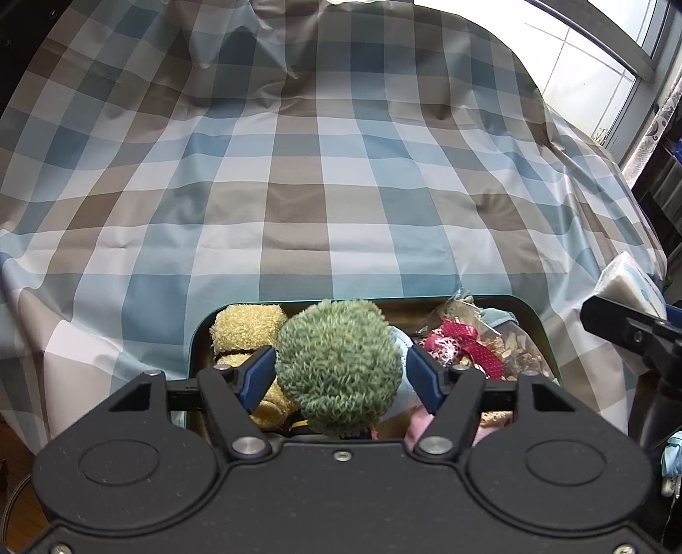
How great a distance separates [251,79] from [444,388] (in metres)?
0.559

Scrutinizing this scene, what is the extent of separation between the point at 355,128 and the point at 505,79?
0.397 meters

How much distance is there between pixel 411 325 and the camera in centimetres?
26.4

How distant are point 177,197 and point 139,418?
0.313 metres

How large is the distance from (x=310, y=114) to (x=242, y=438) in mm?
506

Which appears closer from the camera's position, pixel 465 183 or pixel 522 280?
pixel 522 280

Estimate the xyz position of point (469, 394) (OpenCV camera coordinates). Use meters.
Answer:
(0.036, 0.033, 0.081)

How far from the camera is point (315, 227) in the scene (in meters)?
0.309

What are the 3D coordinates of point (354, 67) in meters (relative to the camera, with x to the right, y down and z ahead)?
(0.019, -0.388, 0.494)

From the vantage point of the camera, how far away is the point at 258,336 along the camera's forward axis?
0.645 ft

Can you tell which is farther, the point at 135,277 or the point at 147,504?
the point at 135,277

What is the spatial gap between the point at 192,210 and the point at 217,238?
0.178 ft

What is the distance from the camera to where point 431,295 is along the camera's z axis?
283 millimetres

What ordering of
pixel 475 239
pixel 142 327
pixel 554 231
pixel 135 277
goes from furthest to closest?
1. pixel 554 231
2. pixel 475 239
3. pixel 135 277
4. pixel 142 327

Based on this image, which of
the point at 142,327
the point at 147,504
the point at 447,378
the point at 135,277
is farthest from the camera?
the point at 135,277

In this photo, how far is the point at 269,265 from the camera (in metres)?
0.275

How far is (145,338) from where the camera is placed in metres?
0.225

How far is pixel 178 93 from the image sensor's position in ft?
1.402

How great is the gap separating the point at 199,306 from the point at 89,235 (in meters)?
0.176

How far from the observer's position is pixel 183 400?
0.088 metres

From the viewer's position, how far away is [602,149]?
0.570 m

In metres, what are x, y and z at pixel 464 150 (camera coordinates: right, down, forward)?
(0.195, -0.208, 0.462)
